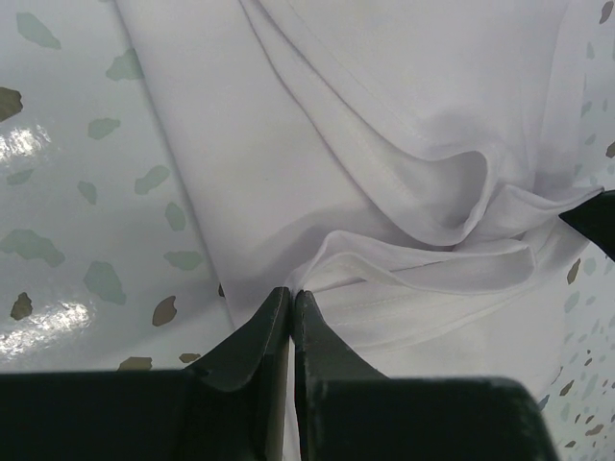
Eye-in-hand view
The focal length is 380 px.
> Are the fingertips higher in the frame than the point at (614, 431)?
Yes.
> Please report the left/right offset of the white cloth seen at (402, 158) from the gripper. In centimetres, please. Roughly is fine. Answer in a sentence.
Laterally, the white cloth seen at (402, 158) lies away from the gripper tips by 5 cm to the right.
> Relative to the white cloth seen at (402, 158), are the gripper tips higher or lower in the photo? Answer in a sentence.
The gripper tips are lower in the photo.
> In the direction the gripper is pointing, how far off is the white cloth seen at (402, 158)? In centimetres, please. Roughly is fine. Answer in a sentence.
The white cloth seen at (402, 158) lies ahead of the gripper tips, along the gripper axis, by 6 cm.
